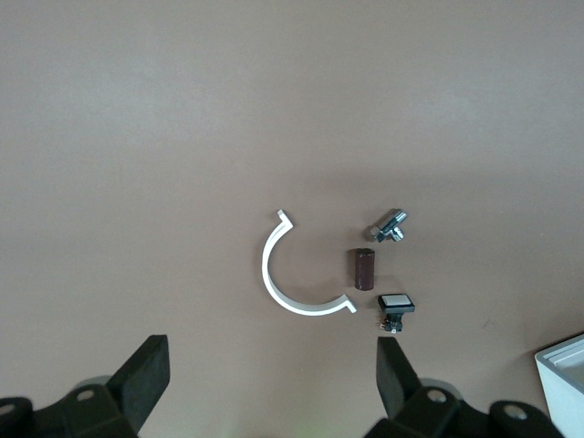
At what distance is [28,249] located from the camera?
0.516 meters

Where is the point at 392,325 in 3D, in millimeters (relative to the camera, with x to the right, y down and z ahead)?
(160, 167, 576)

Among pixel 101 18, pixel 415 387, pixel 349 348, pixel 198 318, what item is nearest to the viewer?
pixel 415 387

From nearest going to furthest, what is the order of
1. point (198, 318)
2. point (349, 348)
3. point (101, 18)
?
point (101, 18), point (198, 318), point (349, 348)

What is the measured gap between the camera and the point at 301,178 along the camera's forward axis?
0.524 metres

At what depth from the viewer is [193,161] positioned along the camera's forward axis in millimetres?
505

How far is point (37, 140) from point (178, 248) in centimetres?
24.0

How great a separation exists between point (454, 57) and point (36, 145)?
1.969 feet

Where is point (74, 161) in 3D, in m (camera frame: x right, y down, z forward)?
(-0.309, -0.087, 0.492)

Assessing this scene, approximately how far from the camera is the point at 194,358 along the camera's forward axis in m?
0.579

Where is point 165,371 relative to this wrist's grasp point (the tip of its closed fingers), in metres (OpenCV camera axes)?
(-0.047, 0.004, -0.008)

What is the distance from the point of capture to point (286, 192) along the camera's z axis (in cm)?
52.7

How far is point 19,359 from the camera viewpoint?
55.5 centimetres

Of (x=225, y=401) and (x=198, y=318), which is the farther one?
(x=225, y=401)

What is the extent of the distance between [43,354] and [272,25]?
607 millimetres

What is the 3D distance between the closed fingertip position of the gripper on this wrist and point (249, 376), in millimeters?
479

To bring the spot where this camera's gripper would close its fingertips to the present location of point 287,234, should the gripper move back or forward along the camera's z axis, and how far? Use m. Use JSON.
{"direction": "forward", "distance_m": 0.379}

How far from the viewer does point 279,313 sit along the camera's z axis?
1.879ft

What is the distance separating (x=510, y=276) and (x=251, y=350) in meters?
0.453

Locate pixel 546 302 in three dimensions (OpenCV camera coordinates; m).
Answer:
(0.439, 0.139, 0.612)

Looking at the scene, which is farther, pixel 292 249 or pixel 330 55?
pixel 292 249

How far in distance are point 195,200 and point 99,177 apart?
13.7cm

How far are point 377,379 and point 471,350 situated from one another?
1.790 feet

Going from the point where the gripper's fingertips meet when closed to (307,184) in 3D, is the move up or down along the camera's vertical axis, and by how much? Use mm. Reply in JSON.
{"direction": "up", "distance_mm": 119}

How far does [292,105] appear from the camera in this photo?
499 millimetres

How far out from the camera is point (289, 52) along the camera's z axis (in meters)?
0.482
